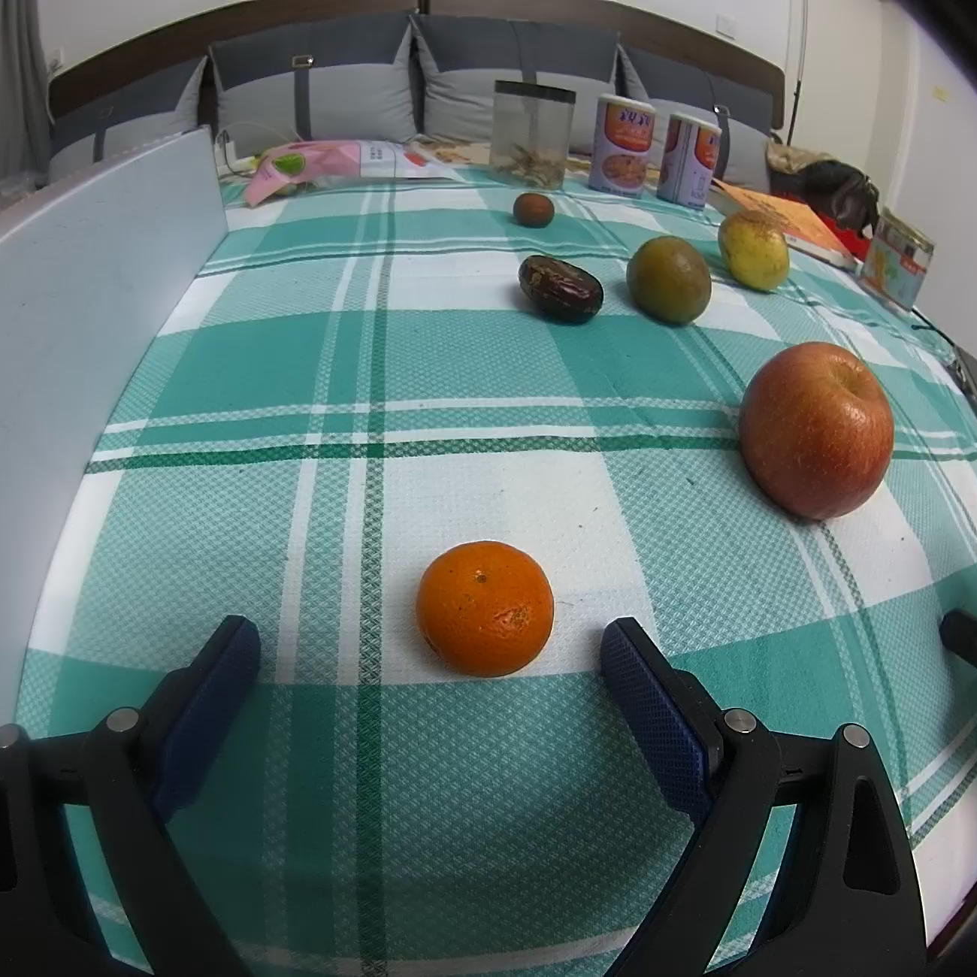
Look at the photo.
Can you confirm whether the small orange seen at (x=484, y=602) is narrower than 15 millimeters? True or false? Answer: False
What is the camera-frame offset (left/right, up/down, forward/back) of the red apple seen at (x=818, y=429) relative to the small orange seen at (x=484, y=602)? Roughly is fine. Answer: Right: 116 millimeters, up: 45 millimeters and forward: 12 millimeters
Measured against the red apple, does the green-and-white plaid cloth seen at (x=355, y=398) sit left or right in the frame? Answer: Left
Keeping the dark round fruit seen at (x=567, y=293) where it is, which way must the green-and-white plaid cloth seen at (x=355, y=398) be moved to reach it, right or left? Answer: Right
